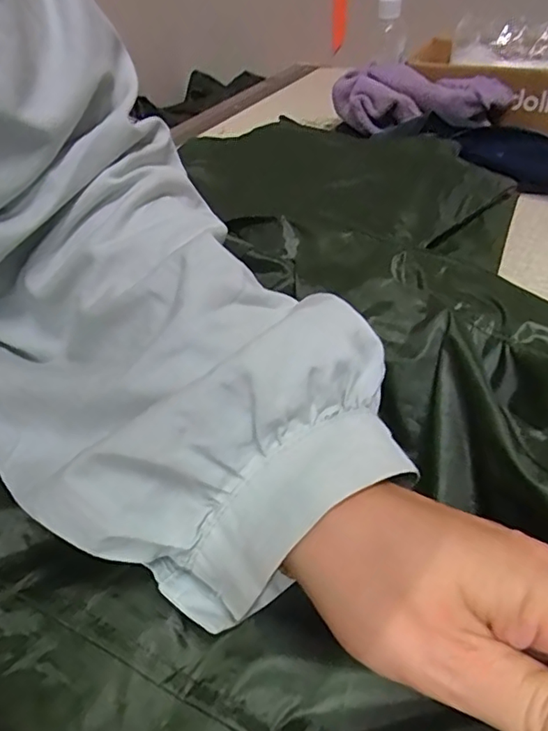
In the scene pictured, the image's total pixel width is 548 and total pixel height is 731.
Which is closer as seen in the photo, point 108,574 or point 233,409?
point 233,409

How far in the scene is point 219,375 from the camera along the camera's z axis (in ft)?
0.550

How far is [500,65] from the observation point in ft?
1.804

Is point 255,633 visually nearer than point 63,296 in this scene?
Yes

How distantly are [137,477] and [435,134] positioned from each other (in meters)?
0.448

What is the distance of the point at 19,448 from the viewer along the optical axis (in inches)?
9.19

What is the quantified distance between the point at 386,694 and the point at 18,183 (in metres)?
0.241

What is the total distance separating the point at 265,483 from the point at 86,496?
0.059 metres

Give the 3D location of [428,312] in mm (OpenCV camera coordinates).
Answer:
(71, -24, 250)

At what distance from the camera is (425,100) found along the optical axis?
48.3cm

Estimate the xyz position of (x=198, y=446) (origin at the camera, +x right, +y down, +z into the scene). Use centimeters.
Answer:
(-2.3, 2.5, 16.9)

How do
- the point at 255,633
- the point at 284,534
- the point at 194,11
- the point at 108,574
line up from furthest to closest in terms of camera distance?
1. the point at 194,11
2. the point at 108,574
3. the point at 255,633
4. the point at 284,534

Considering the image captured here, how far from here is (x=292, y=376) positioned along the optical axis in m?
0.170

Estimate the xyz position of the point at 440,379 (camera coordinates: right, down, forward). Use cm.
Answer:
(7.1, 0.6, 23.1)

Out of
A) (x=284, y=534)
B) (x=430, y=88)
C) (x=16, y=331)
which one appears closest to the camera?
(x=284, y=534)

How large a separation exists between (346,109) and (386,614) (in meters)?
0.496

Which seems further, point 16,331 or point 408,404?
point 16,331

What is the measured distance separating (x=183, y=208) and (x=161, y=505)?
0.468ft

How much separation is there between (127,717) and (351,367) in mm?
139

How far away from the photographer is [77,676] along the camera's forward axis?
19.1 cm

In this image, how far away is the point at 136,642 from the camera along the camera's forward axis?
19.5 centimetres

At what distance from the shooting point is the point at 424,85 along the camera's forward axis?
0.490m

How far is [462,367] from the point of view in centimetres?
22.0
